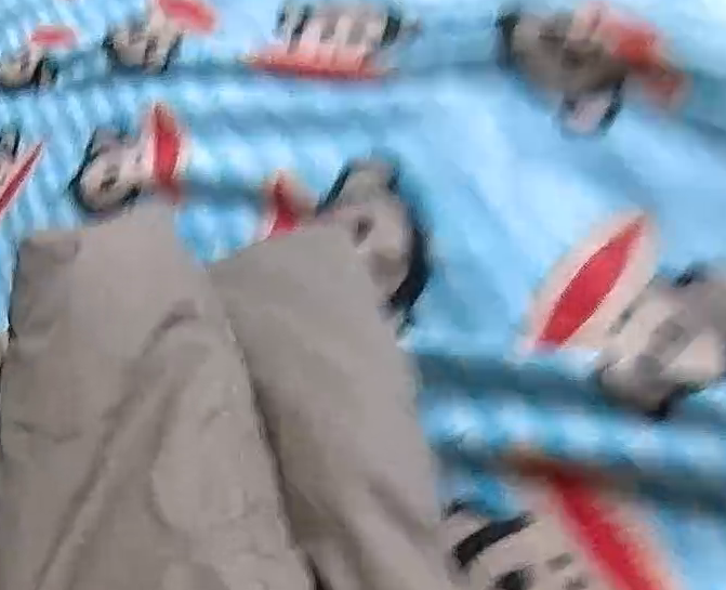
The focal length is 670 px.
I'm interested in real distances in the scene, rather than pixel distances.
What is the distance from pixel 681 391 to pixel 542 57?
6.18 inches

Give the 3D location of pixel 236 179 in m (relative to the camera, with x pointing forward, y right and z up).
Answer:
(0.304, -0.055, 0.054)

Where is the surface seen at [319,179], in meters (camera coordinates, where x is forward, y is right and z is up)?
(0.290, -0.017, 0.051)

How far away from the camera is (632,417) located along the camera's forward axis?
0.673 feet

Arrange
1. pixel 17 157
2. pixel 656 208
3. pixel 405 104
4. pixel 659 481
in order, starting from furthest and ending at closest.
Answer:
pixel 17 157 > pixel 405 104 > pixel 656 208 > pixel 659 481

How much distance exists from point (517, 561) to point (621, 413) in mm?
59

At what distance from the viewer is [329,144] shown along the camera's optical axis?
0.298 m

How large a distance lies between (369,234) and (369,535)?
15.2cm

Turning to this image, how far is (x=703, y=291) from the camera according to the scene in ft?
0.713

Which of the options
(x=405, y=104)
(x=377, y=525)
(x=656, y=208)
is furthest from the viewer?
(x=405, y=104)

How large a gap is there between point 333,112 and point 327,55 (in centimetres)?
4.0

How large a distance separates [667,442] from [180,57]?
31.4 centimetres

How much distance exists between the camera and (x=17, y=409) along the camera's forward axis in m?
0.143

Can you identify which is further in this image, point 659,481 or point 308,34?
point 308,34

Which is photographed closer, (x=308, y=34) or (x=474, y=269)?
(x=474, y=269)

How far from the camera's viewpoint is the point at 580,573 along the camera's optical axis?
0.613 ft

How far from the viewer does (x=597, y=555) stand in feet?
0.615

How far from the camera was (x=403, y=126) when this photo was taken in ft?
0.956

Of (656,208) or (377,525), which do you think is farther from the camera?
(656,208)

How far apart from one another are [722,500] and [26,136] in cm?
40.0

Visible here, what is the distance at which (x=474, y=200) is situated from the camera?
26.6cm

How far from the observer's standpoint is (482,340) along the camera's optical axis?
0.235m

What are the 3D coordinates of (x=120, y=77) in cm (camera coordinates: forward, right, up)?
(37.7, -13.5, 13.9)
